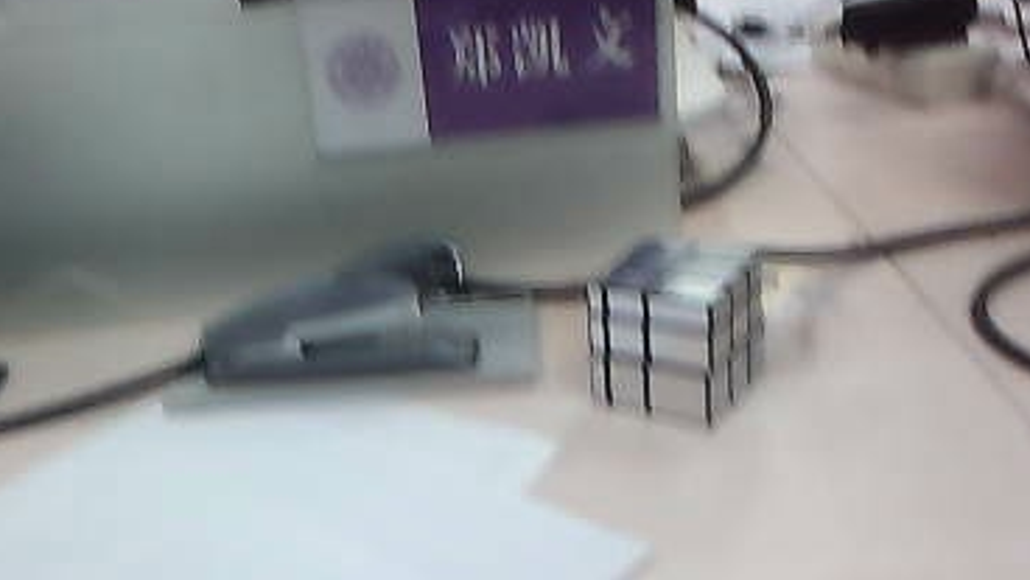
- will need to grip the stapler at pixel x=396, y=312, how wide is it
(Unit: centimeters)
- 6 cm.
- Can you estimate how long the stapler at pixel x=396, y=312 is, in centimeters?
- 16 cm.
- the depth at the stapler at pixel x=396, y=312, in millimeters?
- 616 mm.
